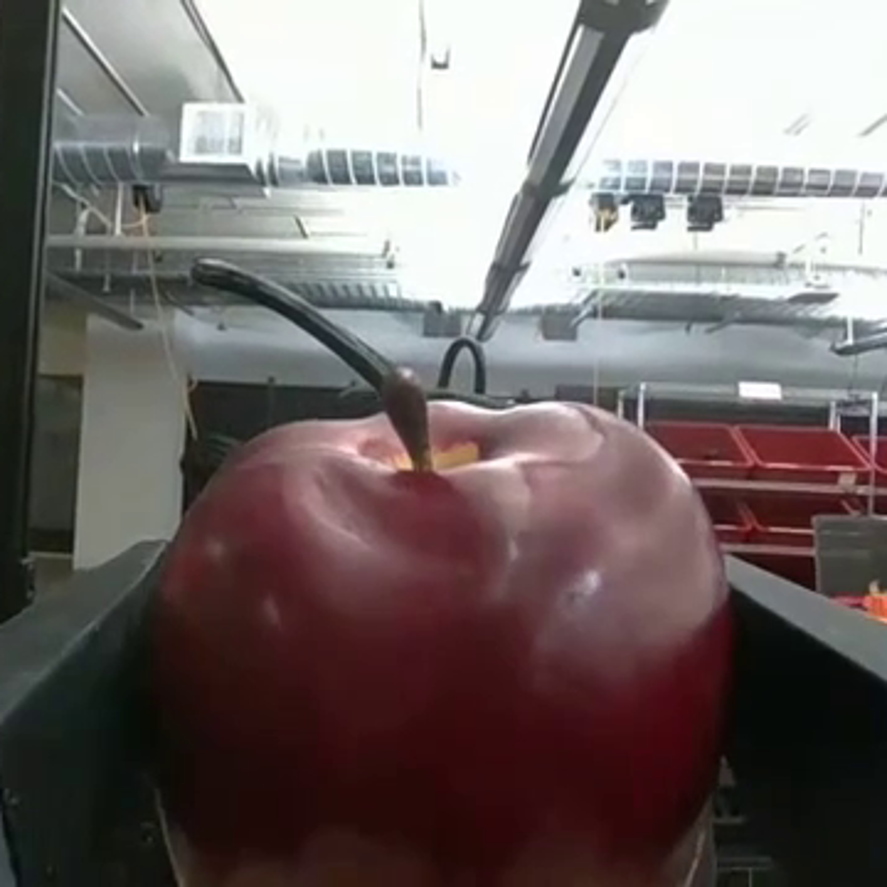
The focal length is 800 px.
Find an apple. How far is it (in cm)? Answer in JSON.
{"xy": [442, 614], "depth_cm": 7.5}
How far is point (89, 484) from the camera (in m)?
5.23
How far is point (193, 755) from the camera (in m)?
0.08
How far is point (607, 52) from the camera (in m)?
2.22
